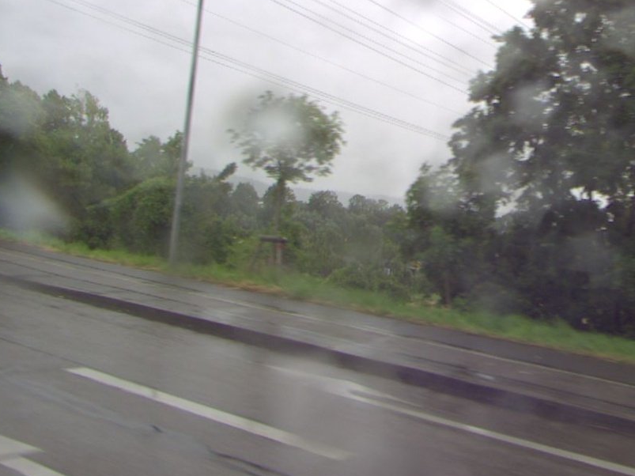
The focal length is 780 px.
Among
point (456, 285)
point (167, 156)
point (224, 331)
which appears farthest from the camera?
point (167, 156)

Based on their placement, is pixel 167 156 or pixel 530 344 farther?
pixel 167 156

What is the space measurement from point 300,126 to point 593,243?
8.13 meters

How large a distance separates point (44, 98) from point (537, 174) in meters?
53.5

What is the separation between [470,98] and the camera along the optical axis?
18747 mm

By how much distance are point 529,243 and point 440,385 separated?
11.5 m

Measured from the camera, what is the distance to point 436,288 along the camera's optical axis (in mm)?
17791

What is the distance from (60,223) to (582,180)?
53.6 feet

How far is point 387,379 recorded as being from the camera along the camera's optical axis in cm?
891

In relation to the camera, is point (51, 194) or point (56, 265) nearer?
point (56, 265)

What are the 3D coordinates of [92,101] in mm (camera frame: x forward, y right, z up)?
(68876, -18201, 10852)

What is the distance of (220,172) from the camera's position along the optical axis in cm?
2236

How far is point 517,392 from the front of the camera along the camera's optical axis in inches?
320

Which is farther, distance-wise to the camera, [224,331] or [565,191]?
[565,191]

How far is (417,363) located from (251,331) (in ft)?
8.23

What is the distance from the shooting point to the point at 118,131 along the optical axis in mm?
69434

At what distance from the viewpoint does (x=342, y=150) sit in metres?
15.9

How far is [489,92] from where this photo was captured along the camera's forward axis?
60.5 feet

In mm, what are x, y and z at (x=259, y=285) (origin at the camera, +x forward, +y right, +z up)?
(15098, -1026, -848)

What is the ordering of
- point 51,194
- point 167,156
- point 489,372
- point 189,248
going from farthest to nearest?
point 167,156 > point 51,194 > point 189,248 > point 489,372

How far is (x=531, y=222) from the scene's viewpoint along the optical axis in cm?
1887

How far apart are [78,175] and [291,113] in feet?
39.6

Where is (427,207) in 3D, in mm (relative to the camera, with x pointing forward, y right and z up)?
(17051, 2446, 650)
